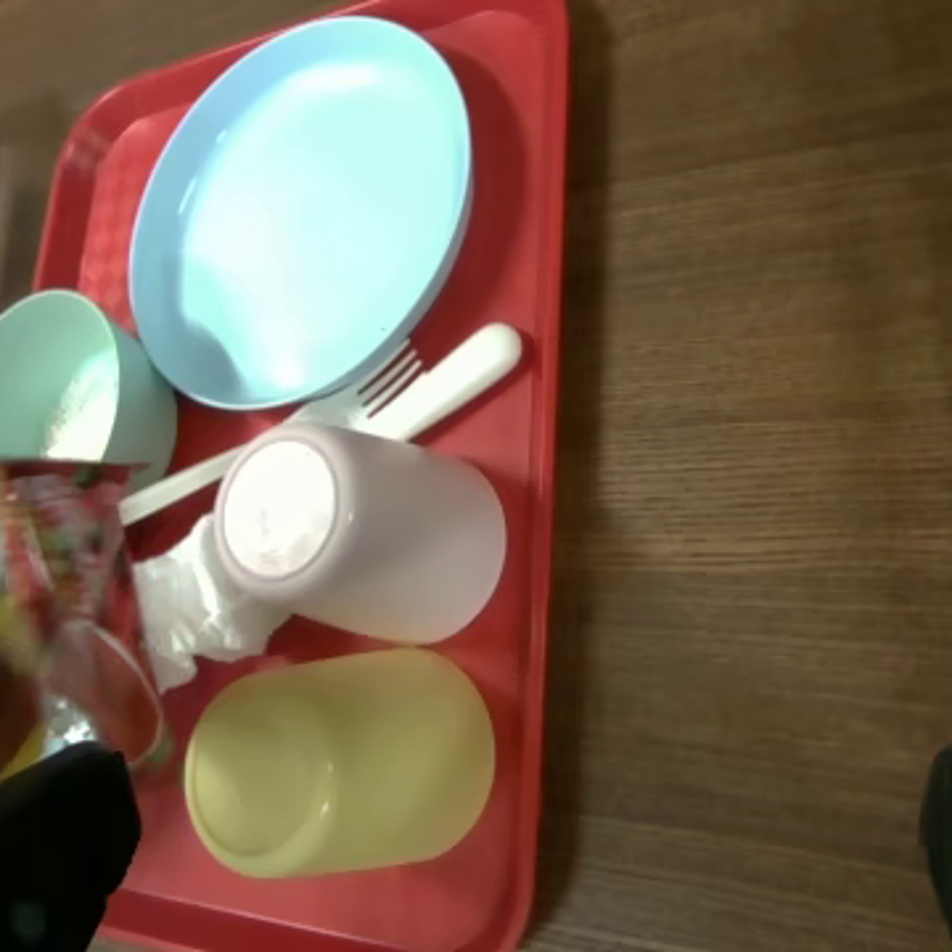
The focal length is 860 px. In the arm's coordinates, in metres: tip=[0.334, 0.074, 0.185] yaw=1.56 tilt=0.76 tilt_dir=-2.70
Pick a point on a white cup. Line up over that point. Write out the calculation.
White cup: pixel (358, 519)
Where the gripper would land: (769, 725)
Error right in the picture ≈ -0.102 m
Error up in the picture ≈ 0.058 m
Picture right, in the arm's axes = (cos(yaw), sin(yaw)) = (cos(1.56), sin(1.56)) = (0.011, 1.000)
Picture up, in the arm's axes = (-sin(yaw), cos(yaw)) = (-1.000, 0.011)
Move = error right * picture right + error up * picture up = -0.102 * (0.011, 1.000) + 0.058 * (-1.000, 0.011) = (-0.059, -0.101) m
New position = tip + move = (0.334, 0.074) + (-0.059, -0.101) = (0.275, -0.027) m
Length of the move = sqrt((-0.059)^2 + (-0.101)^2) = 0.117 m
Lined up before moving (within 0.02 m)? 0.117 >= 0.02, so no
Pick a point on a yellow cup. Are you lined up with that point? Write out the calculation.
Yellow cup: pixel (339, 762)
Where the gripper would land: (769, 725)
Error right in the picture ≈ -0.106 m
Error up in the picture ≈ -0.009 m
Picture right, in the arm's axes = (cos(yaw), sin(yaw)) = (cos(1.56), sin(1.56)) = (0.011, 1.000)
Picture up, in the arm's axes = (-sin(yaw), cos(yaw)) = (-1.000, 0.011)
Move = error right * picture right + error up * picture up = -0.106 * (0.011, 1.000) + (-0.009) * (-1.000, 0.011) = (0.008, -0.106) m
New position = tip + move = (0.334, 0.074) + (0.008, -0.106) = (0.342, -0.032) m
Length of the move = sqrt(0.008^2 + (-0.106)^2) = 0.106 m
Lined up (within 0.02 m)? 0.106 >= 0.02, so no
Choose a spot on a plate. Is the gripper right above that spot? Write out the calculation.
Plate: pixel (300, 234)
Where the gripper would land: (769, 725)
Error right in the picture ≈ -0.196 m
Error up in the picture ≈ 0.213 m
Picture right, in the arm's axes = (cos(yaw), sin(yaw)) = (cos(1.56), sin(1.56)) = (0.011, 1.000)
Picture up, in the arm's axes = (-sin(yaw), cos(yaw)) = (-1.000, 0.011)
Move = error right * picture right + error up * picture up = -0.196 * (0.011, 1.000) + 0.213 * (-1.000, 0.011) = (-0.215, -0.194) m
New position = tip + move = (0.334, 0.074) + (-0.215, -0.194) = (0.119, -0.120) m
Length of the move = sqrt((-0.215)^2 + (-0.194)^2) = 0.290 m
Lined up (within 0.02 m)? 0.290 >= 0.02, so no
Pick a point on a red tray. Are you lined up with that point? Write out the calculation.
Red tray: pixel (445, 903)
Where the gripper would land: (769, 725)
Error right in the picture ≈ -0.114 m
Error up in the picture ≈ -0.062 m
Picture right, in the arm's axes = (cos(yaw), sin(yaw)) = (cos(1.56), sin(1.56)) = (0.011, 1.000)
Picture up, in the arm's axes = (-sin(yaw), cos(yaw)) = (-1.000, 0.011)
Move = error right * picture right + error up * picture up = -0.114 * (0.011, 1.000) + (-0.062) * (-1.000, 0.011) = (0.061, -0.115) m
New position = tip + move = (0.334, 0.074) + (0.061, -0.115) = (0.395, -0.041) m
Length of the move = sqrt(0.061^2 + (-0.115)^2) = 0.130 m
Lined up (within 0.02 m)? 0.130 >= 0.02, so no
